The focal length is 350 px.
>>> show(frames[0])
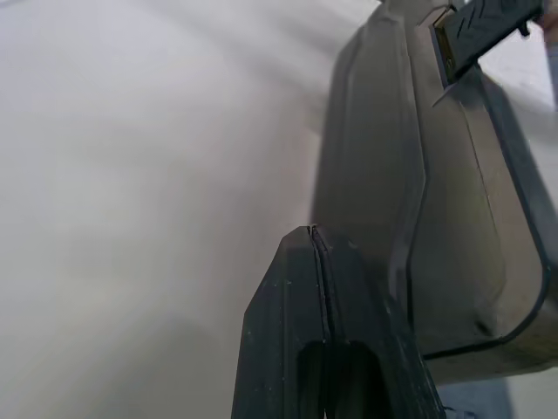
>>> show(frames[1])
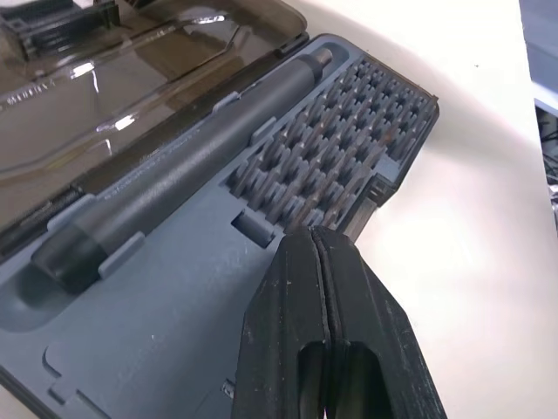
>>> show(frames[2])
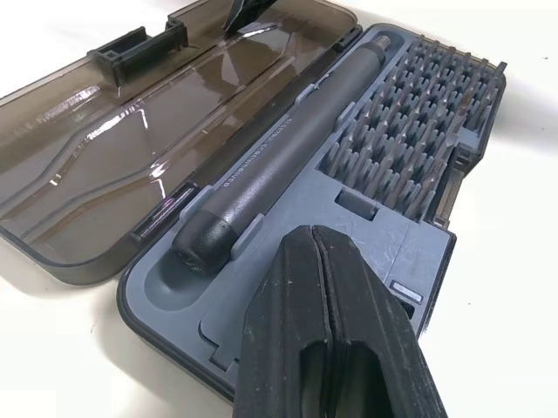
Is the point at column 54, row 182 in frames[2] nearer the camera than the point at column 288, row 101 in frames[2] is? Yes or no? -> yes
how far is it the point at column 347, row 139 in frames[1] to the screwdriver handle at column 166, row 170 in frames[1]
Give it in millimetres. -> 78
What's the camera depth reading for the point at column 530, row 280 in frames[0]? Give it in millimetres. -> 78
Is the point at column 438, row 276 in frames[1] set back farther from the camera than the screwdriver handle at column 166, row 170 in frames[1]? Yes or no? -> yes
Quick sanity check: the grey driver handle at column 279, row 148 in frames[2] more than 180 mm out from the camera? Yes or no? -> no
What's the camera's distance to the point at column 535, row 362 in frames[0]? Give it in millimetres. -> 79
